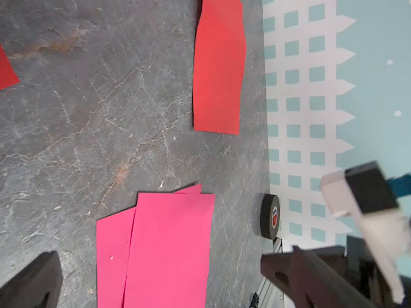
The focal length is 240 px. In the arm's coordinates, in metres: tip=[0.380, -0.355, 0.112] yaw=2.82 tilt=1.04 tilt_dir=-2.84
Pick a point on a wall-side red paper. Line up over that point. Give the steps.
Wall-side red paper: at (219, 54)
Spot straight below the gripper: (49, 223)
Error right in the picture ~ 0.222 m
Error up in the picture ~ 0.166 m
Picture right, in the arm's axes = (cos(yaw), sin(yaw)) = (cos(2.82), sin(2.82)) = (-0.949, 0.316)
Picture up, in the arm's axes = (-sin(yaw), cos(yaw)) = (-0.316, -0.949)
Move = error right * picture right + error up * picture up = 0.222 * (-0.949, 0.316) + 0.166 * (-0.316, -0.949) = (-0.263, -0.087) m
Goal = tip + move = (0.380, -0.355) + (-0.263, -0.087) = (0.117, -0.442) m
Length of the move = sqrt((-0.263)**2 + (-0.087)**2) = 0.277 m
Lined up before the move (within 0.02 m)? 0.277 >= 0.02, so no
